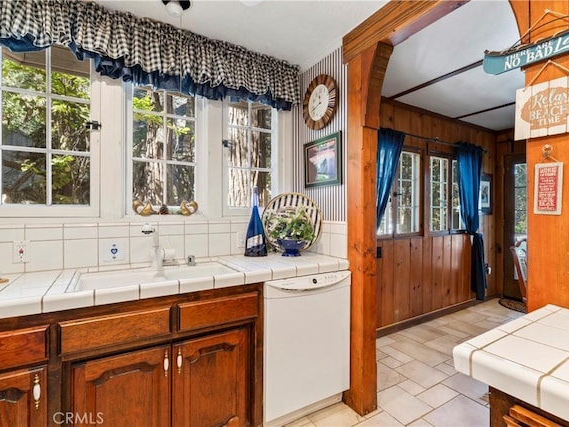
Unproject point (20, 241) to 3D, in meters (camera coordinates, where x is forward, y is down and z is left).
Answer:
(1.56, 0.15, 1.42)

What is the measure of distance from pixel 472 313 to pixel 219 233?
11.2ft

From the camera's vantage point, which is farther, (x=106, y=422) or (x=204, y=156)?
(x=204, y=156)

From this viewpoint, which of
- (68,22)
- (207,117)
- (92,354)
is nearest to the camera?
(92,354)

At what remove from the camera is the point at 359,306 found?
1872 mm

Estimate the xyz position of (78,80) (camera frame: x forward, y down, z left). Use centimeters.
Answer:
(179, -82, 127)

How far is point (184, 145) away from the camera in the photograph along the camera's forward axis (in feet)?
6.99

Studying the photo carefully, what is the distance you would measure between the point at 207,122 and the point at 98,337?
152 cm

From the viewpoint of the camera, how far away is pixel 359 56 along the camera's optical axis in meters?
1.86

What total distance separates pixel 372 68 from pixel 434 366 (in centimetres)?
238

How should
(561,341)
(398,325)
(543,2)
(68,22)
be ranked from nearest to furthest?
(561,341), (543,2), (68,22), (398,325)

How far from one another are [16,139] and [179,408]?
5.58 feet

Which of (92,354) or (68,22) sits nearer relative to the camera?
(92,354)

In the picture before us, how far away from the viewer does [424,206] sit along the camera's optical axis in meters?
3.36

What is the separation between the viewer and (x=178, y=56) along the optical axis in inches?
74.3

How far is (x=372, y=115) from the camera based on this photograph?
1.85 m

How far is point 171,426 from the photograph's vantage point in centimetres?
140

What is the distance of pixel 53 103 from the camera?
5.68ft

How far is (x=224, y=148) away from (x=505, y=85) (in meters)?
2.60

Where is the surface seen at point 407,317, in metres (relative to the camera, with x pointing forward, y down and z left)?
(3.24, 1.15, -1.37)

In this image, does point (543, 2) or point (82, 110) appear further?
point (82, 110)

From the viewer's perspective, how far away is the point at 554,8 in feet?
3.32

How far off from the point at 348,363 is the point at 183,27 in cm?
243
